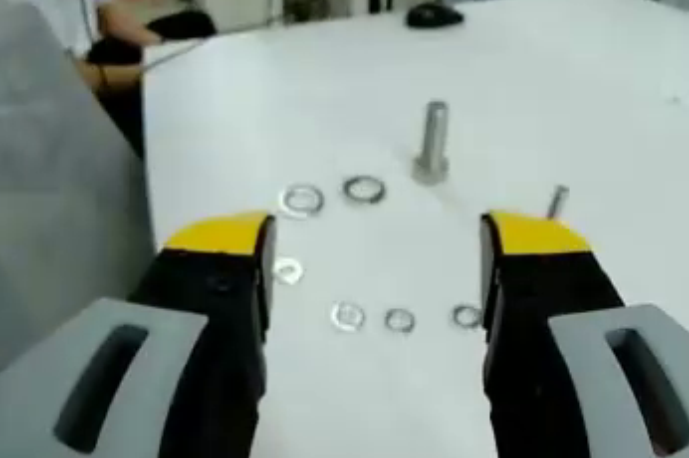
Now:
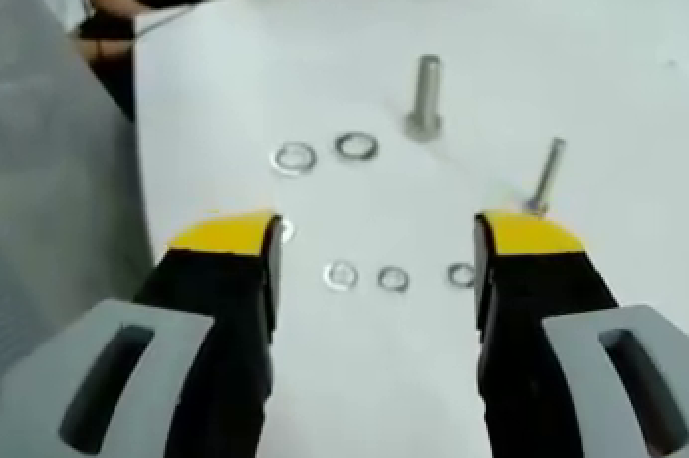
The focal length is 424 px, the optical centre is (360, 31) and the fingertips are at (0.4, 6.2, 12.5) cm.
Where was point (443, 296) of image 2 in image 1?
[447, 337]
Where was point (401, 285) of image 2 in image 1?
[406, 326]
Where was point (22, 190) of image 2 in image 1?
[28, 214]
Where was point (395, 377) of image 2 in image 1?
[400, 413]
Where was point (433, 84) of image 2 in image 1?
[440, 129]
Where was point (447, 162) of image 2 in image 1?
[452, 204]
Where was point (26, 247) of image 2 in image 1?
[31, 270]
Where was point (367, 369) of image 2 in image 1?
[372, 405]
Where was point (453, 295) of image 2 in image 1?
[457, 336]
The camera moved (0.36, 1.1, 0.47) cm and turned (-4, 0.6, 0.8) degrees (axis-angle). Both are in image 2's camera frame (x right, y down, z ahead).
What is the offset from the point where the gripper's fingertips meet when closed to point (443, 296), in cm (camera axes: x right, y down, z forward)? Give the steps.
Same point in image 1: (447, 337)
Lens distortion: too large to triangulate
Depth by eye ≈ 19.2 cm
Right of the camera ≈ 4.4 cm
Down from the camera ≈ 14.2 cm
From the fingertips = (right, down, depth) - fingertips = (4.4, 14.2, 19.2) - (0.4, 6.2, 12.5) = (4.0, 8.0, 6.7) cm
Between the fingers? no
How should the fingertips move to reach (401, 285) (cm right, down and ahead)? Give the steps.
Same point in image 1: (406, 326)
Lens distortion: too large to triangulate
Depth by eye ≈ 20.1 cm
Right of the camera ≈ 2.2 cm
Down from the camera ≈ 13.9 cm
From the fingertips = (right, down, depth) - fingertips = (2.2, 13.9, 20.1) - (0.4, 6.2, 12.5) = (1.8, 7.7, 7.6) cm
Between the fingers? no
